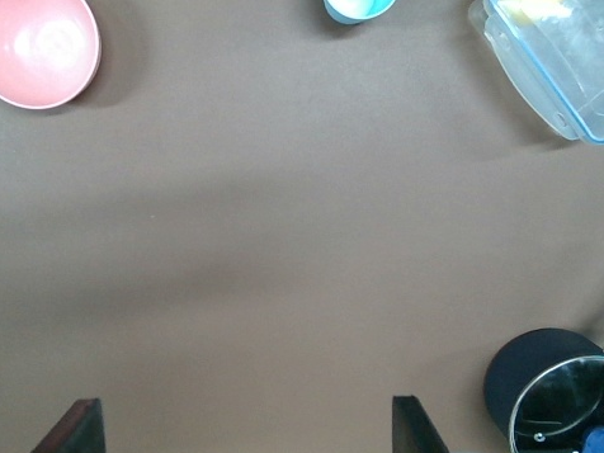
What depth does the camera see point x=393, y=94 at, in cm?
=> 55.7 centimetres.
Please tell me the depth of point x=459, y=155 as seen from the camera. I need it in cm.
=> 57.4 centimetres.
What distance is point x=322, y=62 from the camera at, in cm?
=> 54.6 centimetres.
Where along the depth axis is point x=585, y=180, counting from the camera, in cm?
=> 58.7 centimetres.
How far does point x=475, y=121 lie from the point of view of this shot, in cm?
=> 56.7 centimetres.
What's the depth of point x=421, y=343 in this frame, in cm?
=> 62.2 centimetres.
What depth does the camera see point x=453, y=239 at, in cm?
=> 59.5 centimetres.
